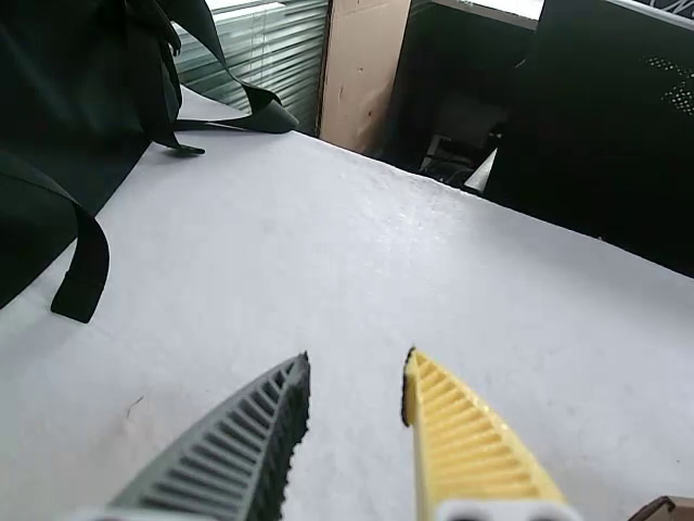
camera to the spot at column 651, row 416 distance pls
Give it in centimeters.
30.6 cm
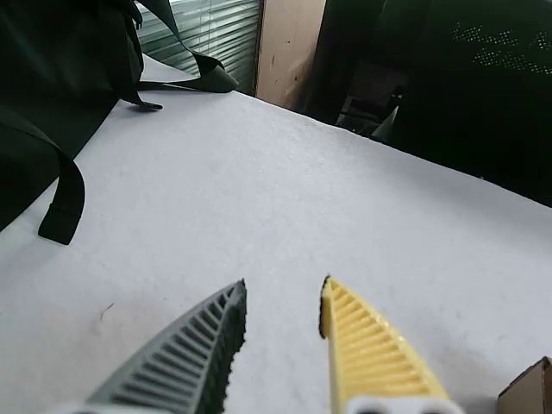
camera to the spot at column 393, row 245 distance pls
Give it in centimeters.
34.4 cm
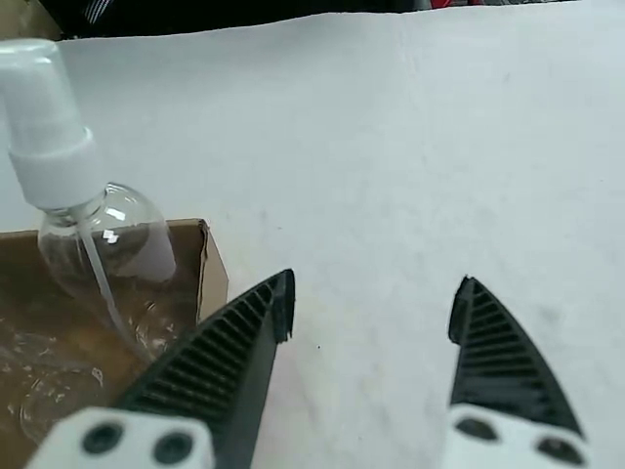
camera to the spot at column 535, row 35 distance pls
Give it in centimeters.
37.6 cm
